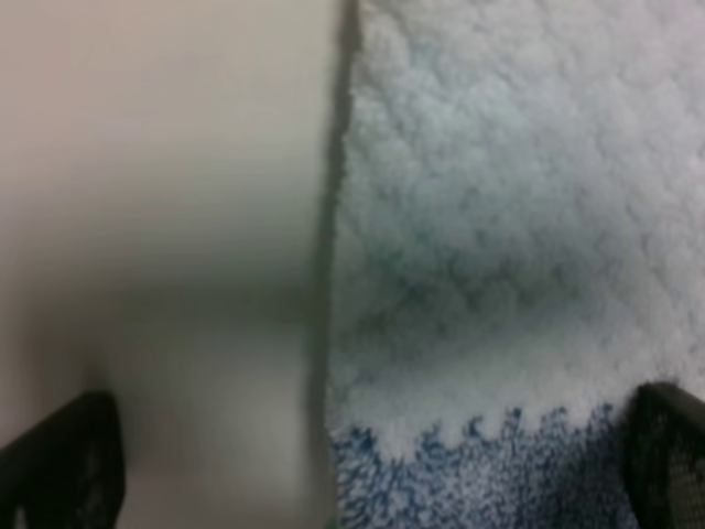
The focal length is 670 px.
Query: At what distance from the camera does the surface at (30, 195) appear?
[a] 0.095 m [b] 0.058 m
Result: a
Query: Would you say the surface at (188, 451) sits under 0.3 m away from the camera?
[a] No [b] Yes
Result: b
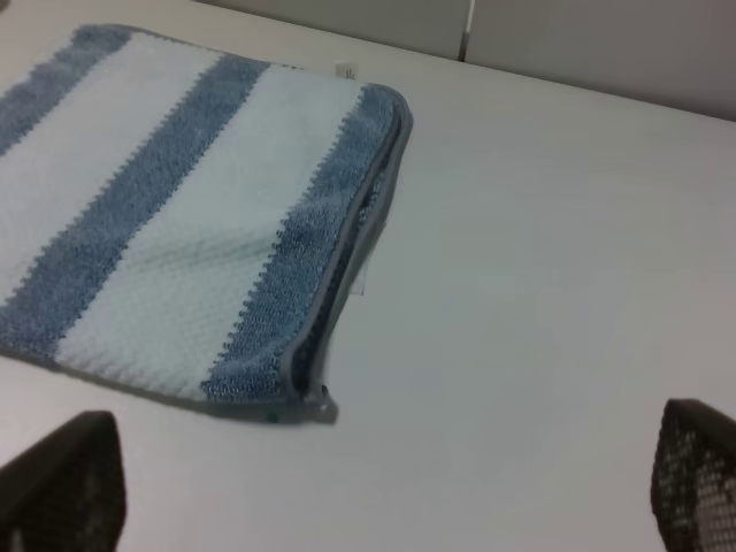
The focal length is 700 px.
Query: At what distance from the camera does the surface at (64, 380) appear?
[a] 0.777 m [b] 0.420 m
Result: b
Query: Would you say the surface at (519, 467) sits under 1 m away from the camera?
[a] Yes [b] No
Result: a
